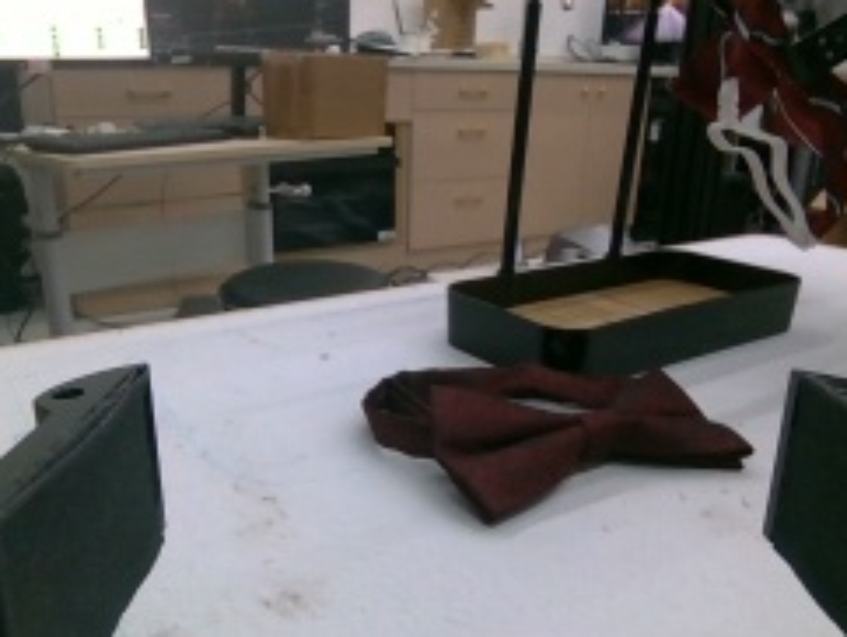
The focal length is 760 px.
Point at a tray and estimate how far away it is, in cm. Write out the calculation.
Location: (596, 302)
Edge pixels: (449, 341), (795, 288)
Size in the image = √((795 - 449)² + (341 - 288)²) = 350 px
Physical size ≈ 19.9 cm
Depth = focal length × physical size / size in the image = 760 × 19.9 / 350 = 43.2 cm
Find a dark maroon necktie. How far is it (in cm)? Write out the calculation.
Location: (456, 414)
Edge pixels: (398, 449), (737, 434)
Size in the image = √((737 - 398)² + (449 - 434)²) = 339 px
Physical size ≈ 12.9 cm
Depth = focal length × physical size / size in the image = 760 × 12.9 / 339 = 28.9 cm
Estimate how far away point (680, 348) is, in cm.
38.5
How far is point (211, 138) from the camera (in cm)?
162.3
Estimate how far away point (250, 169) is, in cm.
204.1
